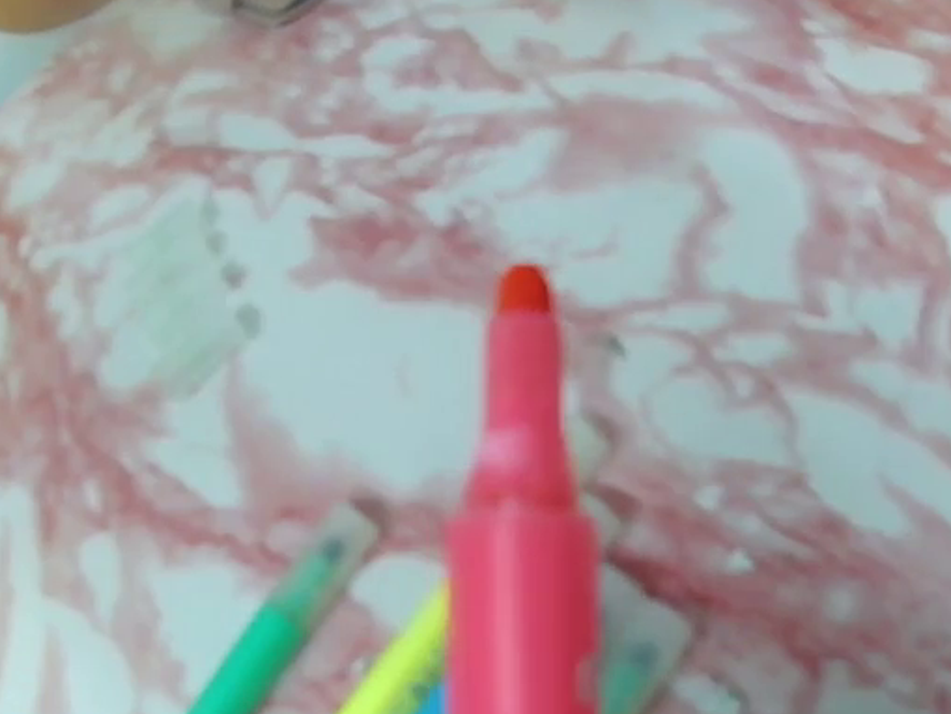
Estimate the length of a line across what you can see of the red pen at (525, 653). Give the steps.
True span ≈ 1.4 cm
Edges: (449, 653), (598, 653)
Span in pixels = 598 - 449 = 149 px
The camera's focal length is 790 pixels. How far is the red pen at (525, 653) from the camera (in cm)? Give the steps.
Depth = focal length * true span / span in pixels = 790 * 1.4 / 149 = 7.4 cm
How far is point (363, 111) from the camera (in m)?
0.300
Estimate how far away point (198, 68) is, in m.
0.348
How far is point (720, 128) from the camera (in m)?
0.263
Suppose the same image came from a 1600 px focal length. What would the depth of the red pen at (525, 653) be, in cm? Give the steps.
Depth = focal length * true span / span in pixels = 1600 * 1.4 / 149 = 15.0 cm
